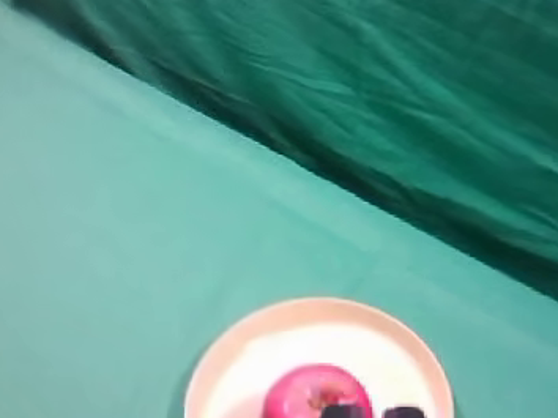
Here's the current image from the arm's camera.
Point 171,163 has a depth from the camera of 73 cm.
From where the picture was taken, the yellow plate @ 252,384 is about 57 cm away.
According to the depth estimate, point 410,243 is 66 cm from the camera.
